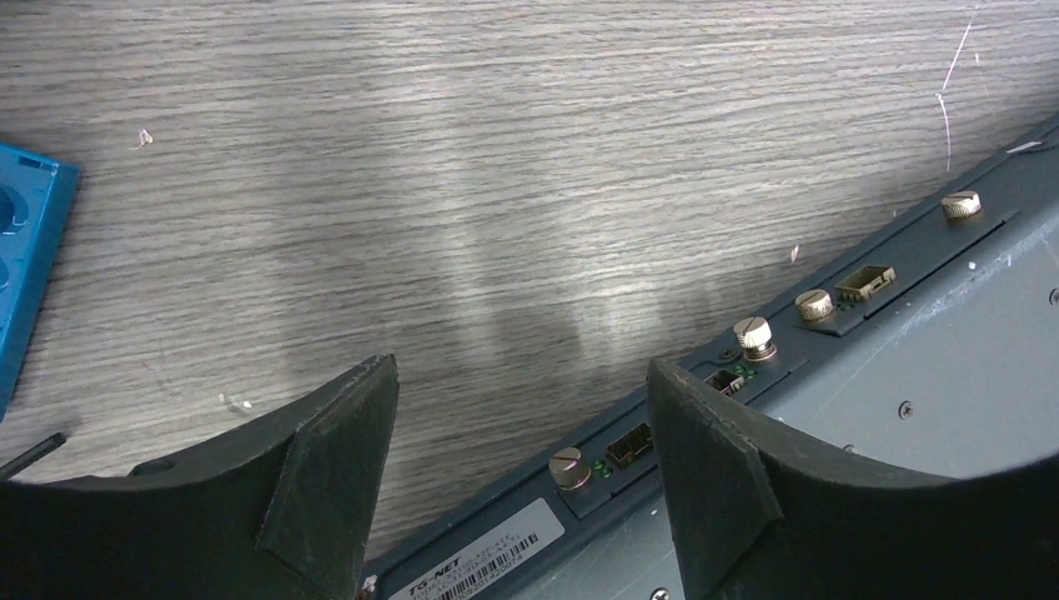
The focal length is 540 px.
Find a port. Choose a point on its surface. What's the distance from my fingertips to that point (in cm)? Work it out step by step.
Where the fingertips would meet: at (520, 368), depth ≈ 14.9 cm
Port: at (873, 278), depth ≈ 17.2 cm
Ahead = object depth − fingertip depth = 17.2 − 14.9 = 2.3 cm
Right of the fingertips ≈ 11.3 cm
Down from the fingertips ≈ -2.6 cm
Total distance = √(ahead² + right² + down²) = √(2.3² + 11.3² + (-2.6)²) = 11.8 cm
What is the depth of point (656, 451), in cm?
14.0
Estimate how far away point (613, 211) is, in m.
0.170
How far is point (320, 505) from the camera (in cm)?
9.5
